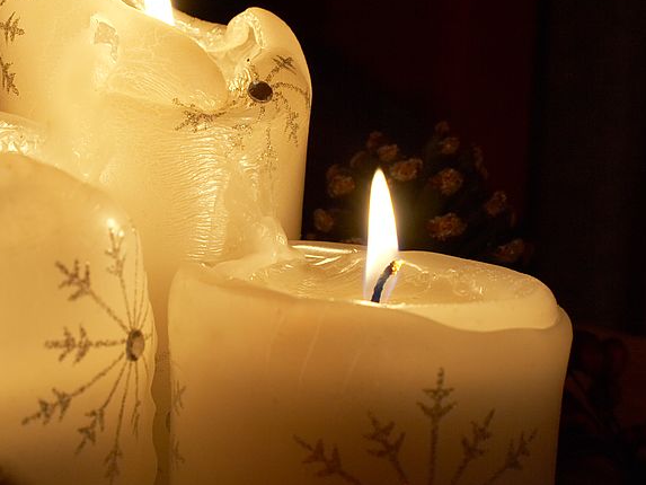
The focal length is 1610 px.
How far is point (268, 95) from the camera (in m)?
0.325
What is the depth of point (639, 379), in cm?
38.3
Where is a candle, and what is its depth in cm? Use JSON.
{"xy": [153, 102], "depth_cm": 31.3}
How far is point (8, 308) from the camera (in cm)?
26.8
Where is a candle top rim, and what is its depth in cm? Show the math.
Location: (436, 302)
Edge pixels: (186, 265), (562, 312)
Size in the image = √((562 − 186)² + (312 − 265)²) = 379 px
Physical size ≈ 7.1 cm
Distance = focal length × physical size / size in the image = 1610 × 7.1 / 379 = 30.2 cm
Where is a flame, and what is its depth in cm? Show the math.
Location: (379, 234)
Edge pixels: (371, 298), (381, 170)
Size in the image = √((381 − 371)² + (298 − 170)²) = 128 px
Physical size ≈ 2.5 cm
Distance = focal length × physical size / size in the image = 1610 × 2.5 / 128 = 31.4 cm
